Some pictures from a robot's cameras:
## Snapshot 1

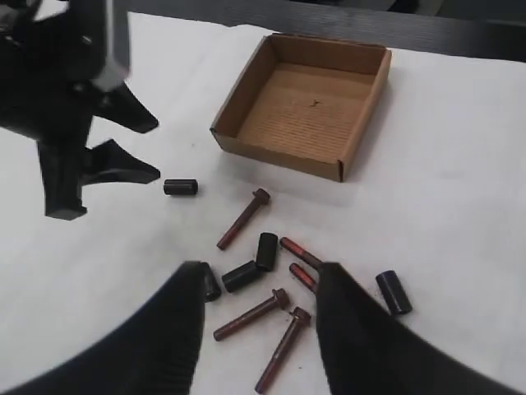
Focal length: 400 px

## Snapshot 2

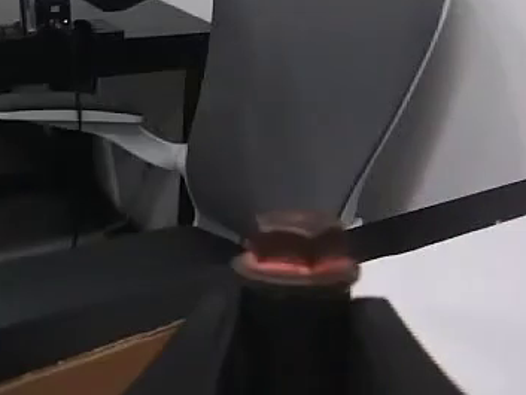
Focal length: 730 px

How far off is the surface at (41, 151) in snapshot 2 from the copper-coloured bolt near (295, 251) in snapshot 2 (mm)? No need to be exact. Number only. 2324
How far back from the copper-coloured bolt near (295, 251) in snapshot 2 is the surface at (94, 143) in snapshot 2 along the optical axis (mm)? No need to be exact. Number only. 1941
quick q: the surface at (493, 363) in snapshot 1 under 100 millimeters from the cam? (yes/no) No.
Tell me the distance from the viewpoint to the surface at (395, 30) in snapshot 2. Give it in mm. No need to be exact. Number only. 904
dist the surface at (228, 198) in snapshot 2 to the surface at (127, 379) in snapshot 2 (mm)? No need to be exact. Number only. 727
